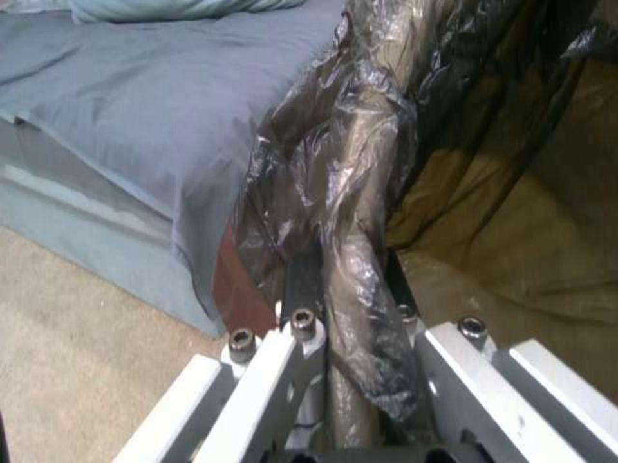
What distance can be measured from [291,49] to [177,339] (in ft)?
1.569

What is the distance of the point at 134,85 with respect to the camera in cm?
52.5

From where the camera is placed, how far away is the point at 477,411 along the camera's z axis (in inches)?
2.80

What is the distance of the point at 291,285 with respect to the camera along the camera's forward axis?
4.50 inches

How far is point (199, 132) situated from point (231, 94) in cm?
10.0

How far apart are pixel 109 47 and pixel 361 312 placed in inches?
32.45

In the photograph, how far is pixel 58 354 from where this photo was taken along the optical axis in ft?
1.902

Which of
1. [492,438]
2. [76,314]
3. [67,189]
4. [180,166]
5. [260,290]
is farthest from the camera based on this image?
[76,314]

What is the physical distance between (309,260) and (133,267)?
555mm

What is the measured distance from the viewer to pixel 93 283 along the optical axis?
691 mm

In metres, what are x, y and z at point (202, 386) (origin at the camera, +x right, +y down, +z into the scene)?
(-0.027, 0.029, 0.083)

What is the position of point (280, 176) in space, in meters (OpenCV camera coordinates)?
(-0.012, -0.022, 0.150)

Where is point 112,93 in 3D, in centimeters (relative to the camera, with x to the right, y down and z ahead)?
(-30.5, -17.3, 50.1)

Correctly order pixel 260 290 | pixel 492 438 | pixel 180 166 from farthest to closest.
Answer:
pixel 180 166 > pixel 260 290 > pixel 492 438

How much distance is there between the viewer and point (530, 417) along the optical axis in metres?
0.065

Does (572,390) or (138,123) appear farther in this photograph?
(138,123)

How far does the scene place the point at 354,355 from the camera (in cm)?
9.1

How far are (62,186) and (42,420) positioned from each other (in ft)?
0.923

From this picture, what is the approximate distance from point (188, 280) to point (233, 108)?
0.704ft

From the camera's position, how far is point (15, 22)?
2.972 feet

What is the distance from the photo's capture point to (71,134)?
44.1cm

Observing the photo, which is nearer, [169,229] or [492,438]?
[492,438]

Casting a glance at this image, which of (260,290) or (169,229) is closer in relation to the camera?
(260,290)
